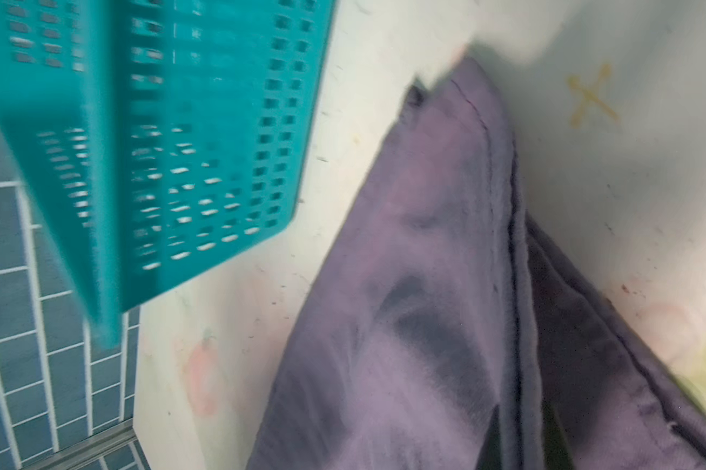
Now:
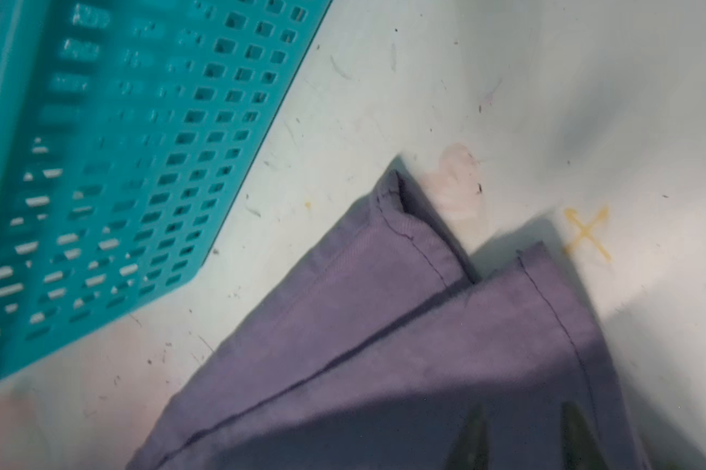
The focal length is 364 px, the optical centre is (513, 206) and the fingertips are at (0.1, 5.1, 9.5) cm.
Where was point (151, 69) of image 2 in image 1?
[203, 41]
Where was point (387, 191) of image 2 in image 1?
[408, 104]
